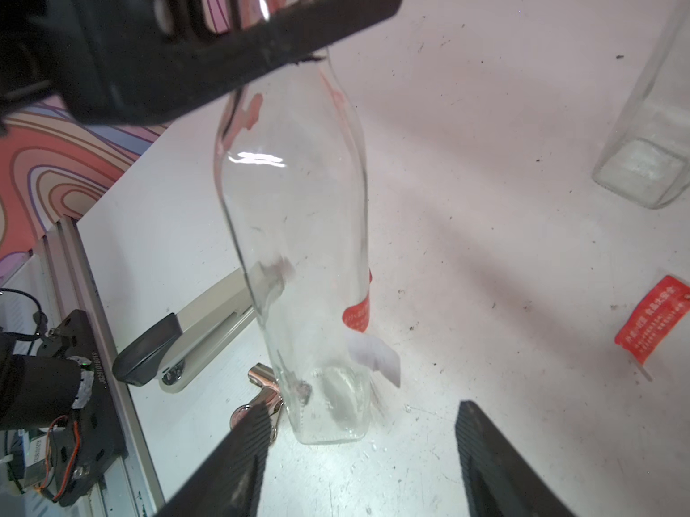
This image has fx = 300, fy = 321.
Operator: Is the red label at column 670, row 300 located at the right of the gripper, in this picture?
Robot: yes
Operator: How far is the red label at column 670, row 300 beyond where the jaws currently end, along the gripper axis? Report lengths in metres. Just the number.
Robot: 0.102
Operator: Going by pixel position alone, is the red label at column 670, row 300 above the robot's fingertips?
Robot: yes
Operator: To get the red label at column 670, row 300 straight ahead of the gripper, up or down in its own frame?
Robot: down
